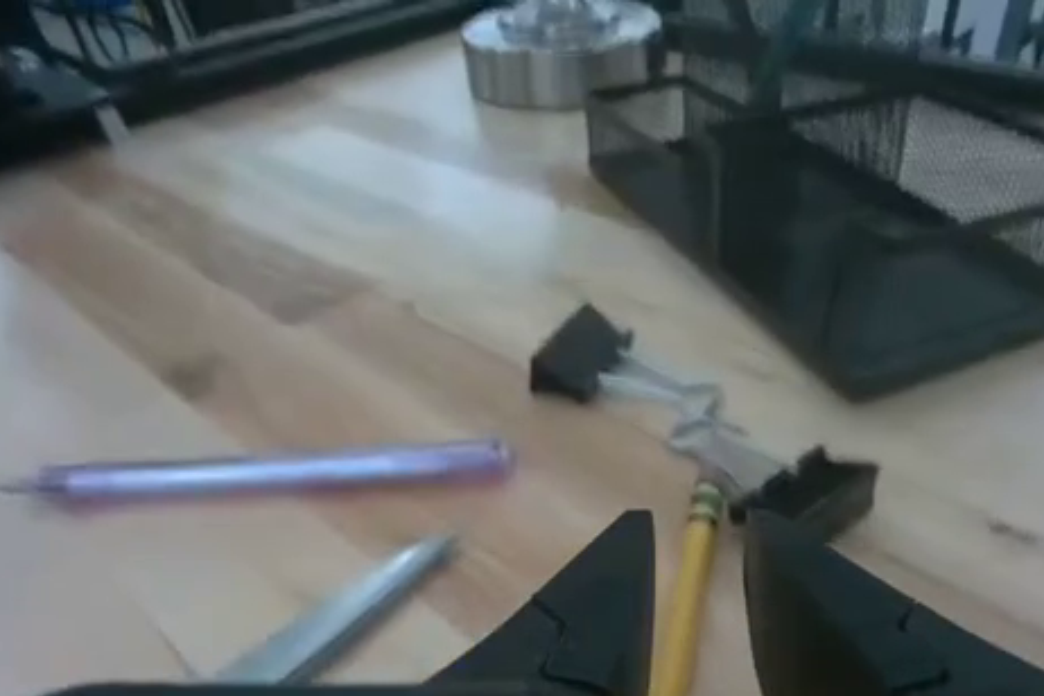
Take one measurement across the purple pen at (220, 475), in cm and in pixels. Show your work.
Actual span ≈ 14.7 cm
Edges: (1, 489), (510, 457)
Apparent span = √((510 - 1)² + (489 - 457)²) = 510 px
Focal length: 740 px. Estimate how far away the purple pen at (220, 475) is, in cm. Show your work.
Distance from the camera = focal length × actual span / apparent span = 740 × 14.7 / 510 = 21.3 cm
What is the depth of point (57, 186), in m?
0.382
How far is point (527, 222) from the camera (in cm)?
32.4
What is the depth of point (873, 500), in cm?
18.5
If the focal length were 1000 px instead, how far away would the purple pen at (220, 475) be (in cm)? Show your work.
Distance from the camera = focal length × actual span / apparent span = 1000 × 14.7 / 510 = 28.8 cm
